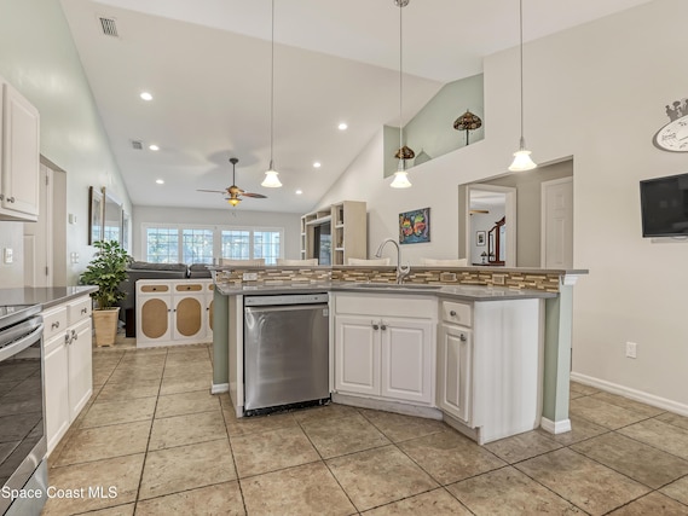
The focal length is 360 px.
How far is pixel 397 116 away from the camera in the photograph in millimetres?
5932

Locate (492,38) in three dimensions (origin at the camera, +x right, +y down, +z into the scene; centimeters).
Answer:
(153, -227, 368)

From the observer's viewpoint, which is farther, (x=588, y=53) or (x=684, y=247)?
(x=588, y=53)

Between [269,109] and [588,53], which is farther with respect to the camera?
[269,109]

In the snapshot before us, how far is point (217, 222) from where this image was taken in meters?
9.61

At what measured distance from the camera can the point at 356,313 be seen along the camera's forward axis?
255 centimetres

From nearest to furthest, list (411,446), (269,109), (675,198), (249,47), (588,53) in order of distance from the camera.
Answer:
1. (411,446)
2. (675,198)
3. (588,53)
4. (249,47)
5. (269,109)

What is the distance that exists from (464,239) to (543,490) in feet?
10.3

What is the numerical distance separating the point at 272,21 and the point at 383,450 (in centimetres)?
402

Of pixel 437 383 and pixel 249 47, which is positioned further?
pixel 249 47

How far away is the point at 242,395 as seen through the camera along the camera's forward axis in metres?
2.41

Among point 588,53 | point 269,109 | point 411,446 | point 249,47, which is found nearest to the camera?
point 411,446

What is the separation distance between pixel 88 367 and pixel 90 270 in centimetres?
223

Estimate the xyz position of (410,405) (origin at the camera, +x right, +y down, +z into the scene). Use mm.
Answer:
(459, 1018, 2467)

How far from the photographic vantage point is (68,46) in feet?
12.4

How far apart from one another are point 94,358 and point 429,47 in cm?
496

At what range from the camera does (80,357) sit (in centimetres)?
225

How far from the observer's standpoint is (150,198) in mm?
8569

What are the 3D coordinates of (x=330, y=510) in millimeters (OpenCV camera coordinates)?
(-57, 1081, 1524)

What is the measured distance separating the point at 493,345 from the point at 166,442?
2.02 m

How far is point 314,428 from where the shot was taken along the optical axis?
2.27 m

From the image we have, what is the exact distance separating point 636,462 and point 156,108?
6.25 metres

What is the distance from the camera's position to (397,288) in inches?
98.1
